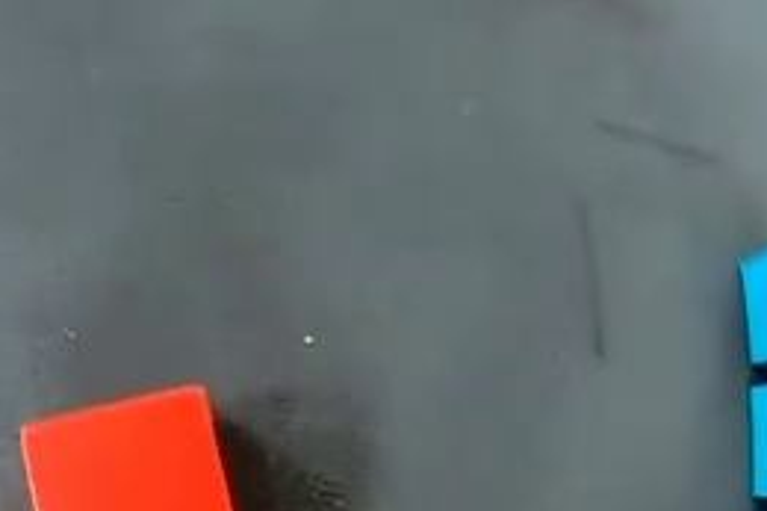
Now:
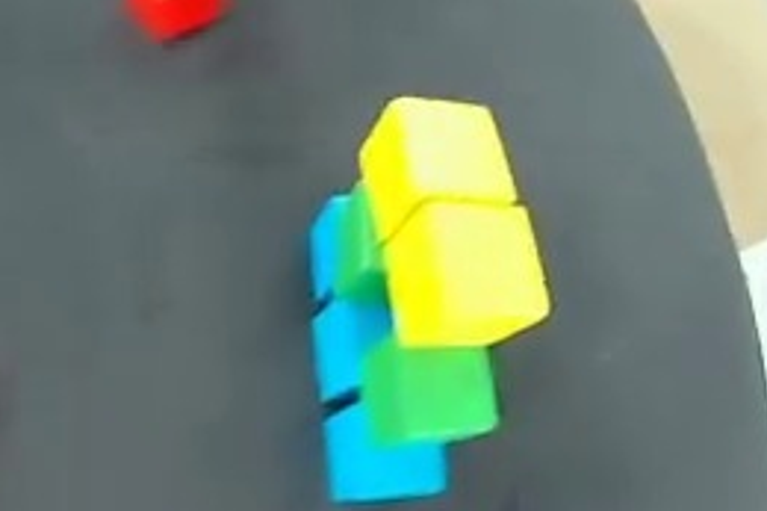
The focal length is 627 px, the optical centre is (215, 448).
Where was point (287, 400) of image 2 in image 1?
[719, 490]
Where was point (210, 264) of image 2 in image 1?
[655, 289]
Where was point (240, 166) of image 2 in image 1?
[666, 161]
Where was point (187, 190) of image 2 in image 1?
[618, 177]
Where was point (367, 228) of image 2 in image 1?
out of view
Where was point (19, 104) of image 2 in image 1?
out of view
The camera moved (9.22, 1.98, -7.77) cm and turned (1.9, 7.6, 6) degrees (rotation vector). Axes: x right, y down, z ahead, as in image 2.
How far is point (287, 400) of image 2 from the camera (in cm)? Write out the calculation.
In image 1: (719, 490)
Lens distortion: too large to triangulate
Estimated depth ≈ 21.8 cm
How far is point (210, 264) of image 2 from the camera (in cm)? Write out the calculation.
In image 1: (655, 289)
Lens distortion: too large to triangulate
Estimated depth ≈ 22.1 cm
